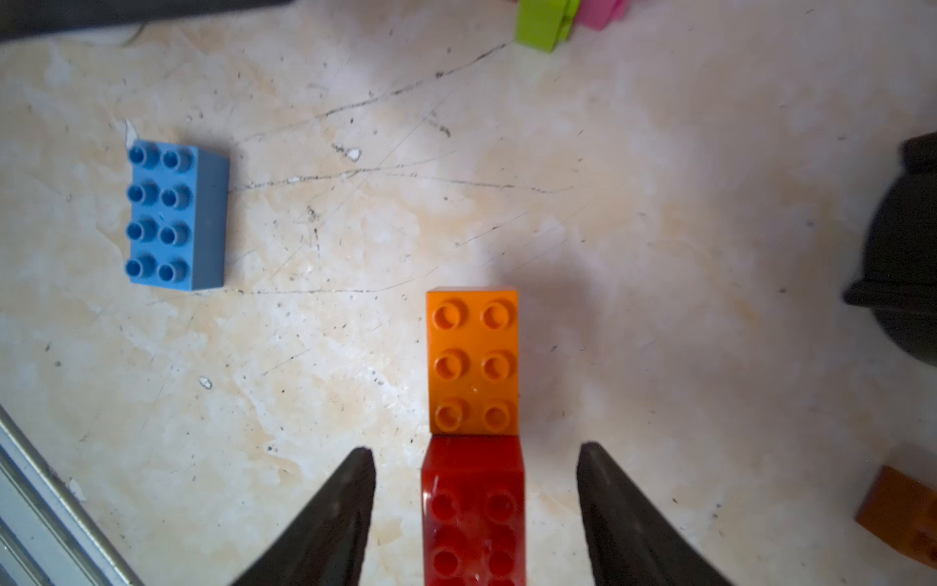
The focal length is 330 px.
Is the x-value of the orange block at <470, 316> larger than that of the blue block at <177, 192> in the image? Yes
If the centre marker had to be moved to sit on the blue block at <177, 192>, should the marker go right or left? Left
Picture a shutter sliding down over the image from the top. Which gets covered first: the red block at <473, 467> or the orange block at <470, 316>? The orange block
Viewing this photo on a small screen that starts at the top and scrolls down, which of the red block at <473, 467> or the blue block at <177, 192> comes into view first? The blue block
